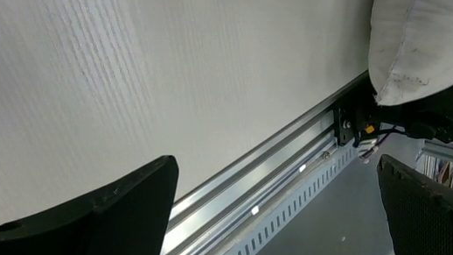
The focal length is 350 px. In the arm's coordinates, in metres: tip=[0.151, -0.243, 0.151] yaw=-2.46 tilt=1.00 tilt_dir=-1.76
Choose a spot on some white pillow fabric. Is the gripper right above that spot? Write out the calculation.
White pillow fabric: pixel (450, 11)
Spot straight below the gripper: (121, 106)
Offset right in the picture ≈ 0.307 m
Offset up in the picture ≈ 0.058 m
Picture right, in the arm's axes = (cos(yaw), sin(yaw)) = (cos(-2.46), sin(-2.46)) = (-0.777, -0.630)
Picture up, in the arm's axes = (-sin(yaw), cos(yaw)) = (0.630, -0.777)
Move = offset right × picture right + offset up × picture up = 0.307 × (-0.777, -0.630) + 0.058 × (0.630, -0.777) = (-0.202, -0.238) m
Target = tip + move = (0.151, -0.243) + (-0.202, -0.238) = (-0.051, -0.481) m
Length of the move = √((-0.202)² + (-0.238)²) = 0.312 m
Lined up (within 0.02 m)? 0.312 ≥ 0.02, so no
